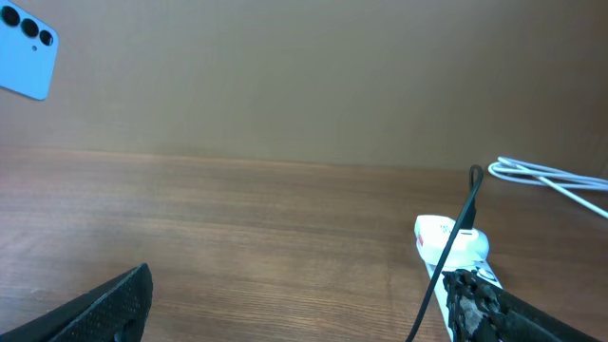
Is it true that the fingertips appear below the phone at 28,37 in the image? Yes.
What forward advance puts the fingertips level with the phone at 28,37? 8.1in forward.
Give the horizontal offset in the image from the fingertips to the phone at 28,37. Looks like 9.0in to the left.
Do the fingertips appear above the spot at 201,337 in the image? Yes.
